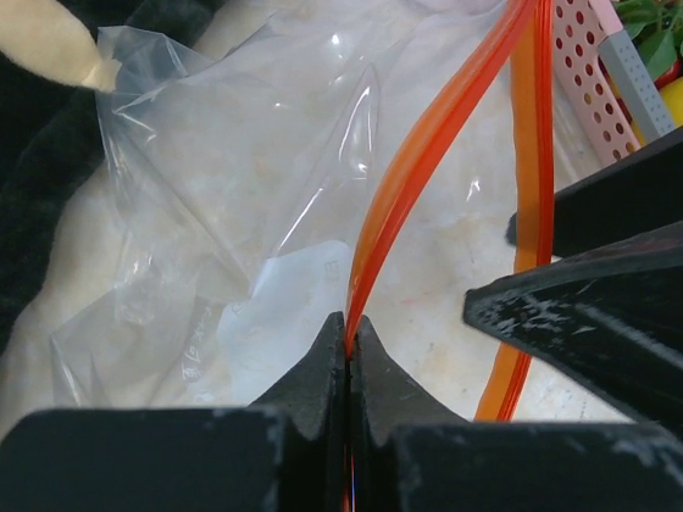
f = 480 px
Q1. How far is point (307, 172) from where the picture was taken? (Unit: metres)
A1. 0.342

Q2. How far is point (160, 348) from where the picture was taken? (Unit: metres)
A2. 0.325

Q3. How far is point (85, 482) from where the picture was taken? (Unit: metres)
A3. 0.031

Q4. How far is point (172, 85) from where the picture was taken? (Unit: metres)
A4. 0.327

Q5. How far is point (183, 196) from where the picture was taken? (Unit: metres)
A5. 0.337

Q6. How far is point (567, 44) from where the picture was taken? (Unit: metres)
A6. 0.321

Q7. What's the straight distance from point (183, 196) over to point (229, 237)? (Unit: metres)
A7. 0.044

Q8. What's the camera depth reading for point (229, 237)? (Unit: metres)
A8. 0.335

